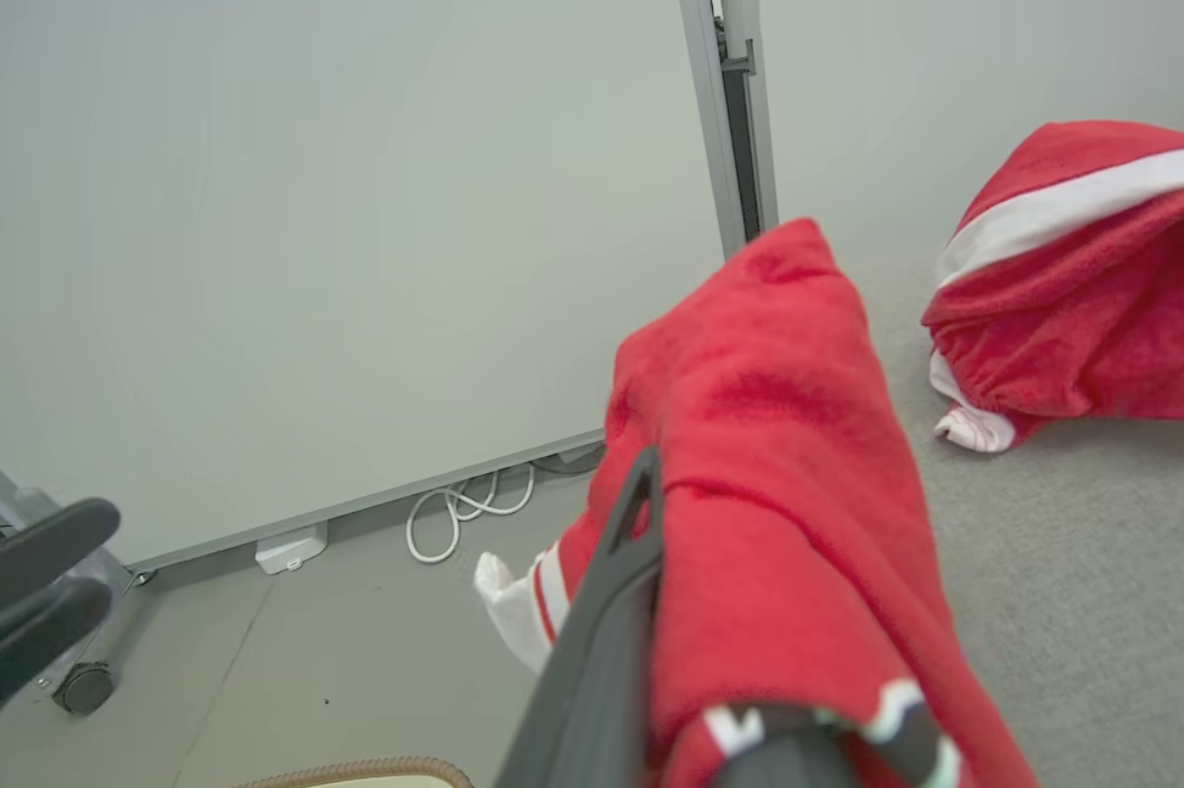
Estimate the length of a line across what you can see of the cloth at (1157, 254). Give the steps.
True size: about 11.6 cm
Edge pixels: (1146, 126), (1172, 417)
Size in pixels = sqrt((1172 - 1146)^2 + (417 - 126)^2) = 292 px
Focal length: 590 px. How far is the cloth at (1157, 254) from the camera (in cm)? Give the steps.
Depth = focal length * true size / size in pixels = 590 * 11.6 / 292 = 23.4 cm
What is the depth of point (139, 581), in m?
0.907
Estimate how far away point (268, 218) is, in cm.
62.3
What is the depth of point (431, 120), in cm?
60.1
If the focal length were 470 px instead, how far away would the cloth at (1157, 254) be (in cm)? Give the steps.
Depth = focal length * true size / size in pixels = 470 * 11.6 / 292 = 18.7 cm
